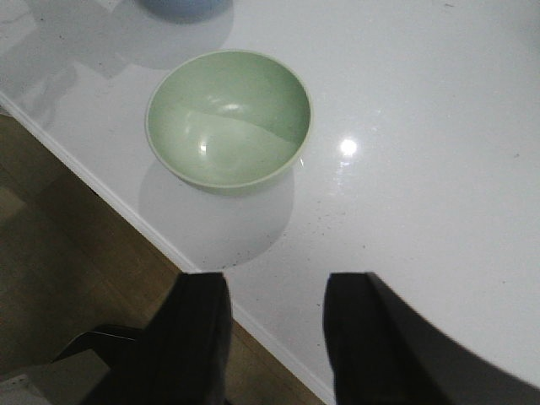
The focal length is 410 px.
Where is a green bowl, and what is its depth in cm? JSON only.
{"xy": [228, 117], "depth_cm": 37.9}
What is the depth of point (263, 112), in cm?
37.8
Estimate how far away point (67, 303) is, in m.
1.063
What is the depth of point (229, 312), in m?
0.110
